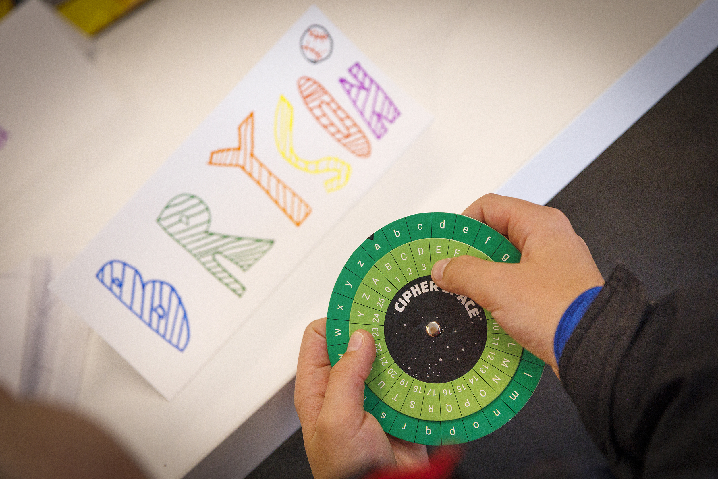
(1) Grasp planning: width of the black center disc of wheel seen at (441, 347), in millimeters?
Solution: Maybe 52 mm.
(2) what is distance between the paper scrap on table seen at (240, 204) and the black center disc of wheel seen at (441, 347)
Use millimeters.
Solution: I'd say 164 mm.
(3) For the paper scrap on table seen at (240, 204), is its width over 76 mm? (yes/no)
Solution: Yes
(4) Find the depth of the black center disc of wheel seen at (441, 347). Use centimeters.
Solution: Somewhere near 25.1 cm.
